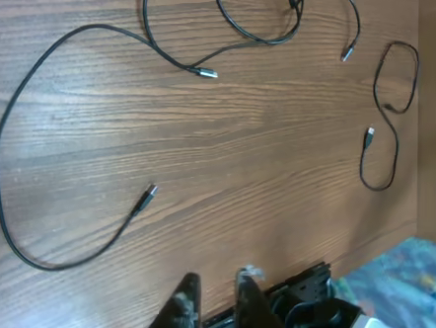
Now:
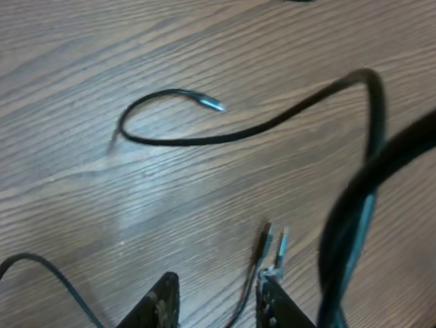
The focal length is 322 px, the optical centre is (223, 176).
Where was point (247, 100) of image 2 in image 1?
[162, 80]
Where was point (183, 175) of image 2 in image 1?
[90, 127]
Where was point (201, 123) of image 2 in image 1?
[117, 87]
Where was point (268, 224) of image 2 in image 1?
[153, 186]
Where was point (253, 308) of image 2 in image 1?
[122, 249]
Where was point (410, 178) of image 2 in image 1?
[276, 179]
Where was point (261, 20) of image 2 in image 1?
[193, 16]
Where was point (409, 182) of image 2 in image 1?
[274, 181]
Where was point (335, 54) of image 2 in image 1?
[246, 65]
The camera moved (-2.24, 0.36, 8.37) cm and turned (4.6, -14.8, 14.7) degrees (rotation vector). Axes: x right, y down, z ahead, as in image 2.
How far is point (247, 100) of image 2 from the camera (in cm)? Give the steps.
In image 1: (162, 80)
Lens distortion: small
Without the rotation = (162, 80) rotated by (-4.6, 14.8, -14.7) degrees = (227, 117)
Parallax in x = 227 − 247 = -20 px
Pixels from centre = 227 − 223 = 4 px
Depth = (focal length × move right − pixels from centre × move ahead) / parallax = (322 × (-2.24) − 4 × 8.37) / (-20) = (-721.28 − 33.48) / (-20) = -754.76 / (-20) = 37.7 cm
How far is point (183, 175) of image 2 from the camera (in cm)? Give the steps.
In image 1: (90, 127)
Lens distortion: small
Without the rotation = (90, 127) rotated by (-4.6, 14.8, -14.7) degrees = (175, 178)
Parallax in x = 175 − 183 = -8 px, too small to triangulate
Depth by eye ≈ 33.9 cm
